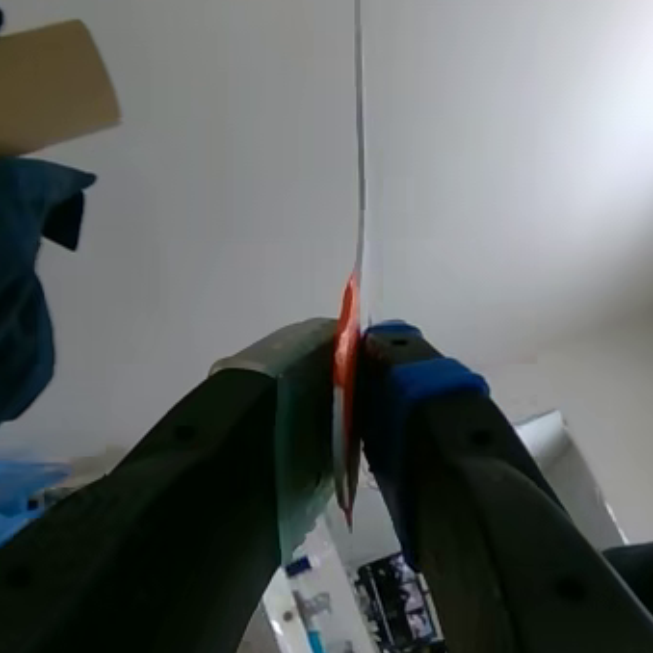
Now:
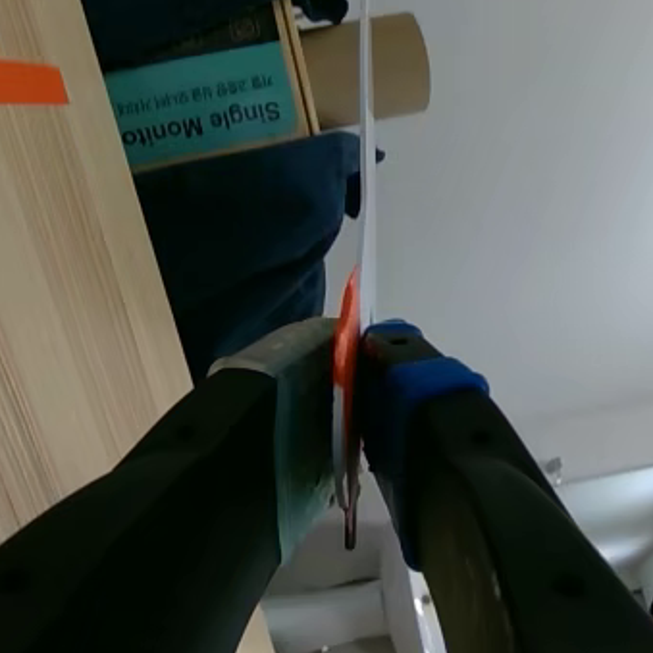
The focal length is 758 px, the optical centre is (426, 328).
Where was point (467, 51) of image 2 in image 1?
[204, 53]
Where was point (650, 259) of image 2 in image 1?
[442, 240]
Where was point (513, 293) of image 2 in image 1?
[314, 294]
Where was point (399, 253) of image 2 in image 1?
[183, 271]
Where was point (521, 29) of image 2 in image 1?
[257, 26]
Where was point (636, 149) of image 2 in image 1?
[404, 134]
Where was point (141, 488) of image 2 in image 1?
on the gripper
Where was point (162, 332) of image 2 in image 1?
out of view
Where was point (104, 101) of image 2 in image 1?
out of view
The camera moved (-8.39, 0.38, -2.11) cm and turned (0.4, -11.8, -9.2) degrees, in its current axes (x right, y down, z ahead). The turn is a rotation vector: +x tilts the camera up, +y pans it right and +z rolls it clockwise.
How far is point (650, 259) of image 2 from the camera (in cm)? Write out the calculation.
Same point in image 1: (442, 240)
Lens distortion: small
With the camera's turn undone = (442, 240) rotated by (-0.4, 11.8, 9.2) degrees = (614, 260)
Shift in x = 614 - 650 = -36 px
Pixels from centre = 614 - 426 = 188 px
Depth = (focal length * move right - pixels from centre * move ahead) / shift = (758 * (-8.39) - 188 * (-2.11)) / (-36) = (-6359.62 - (-396.68)) / (-36) = -5962.94 / (-36) = 165.6 cm
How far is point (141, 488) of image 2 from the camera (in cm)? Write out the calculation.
Same point in image 1: it moves with the camera, so can't triangulate
Depth ≈ 7.6 cm
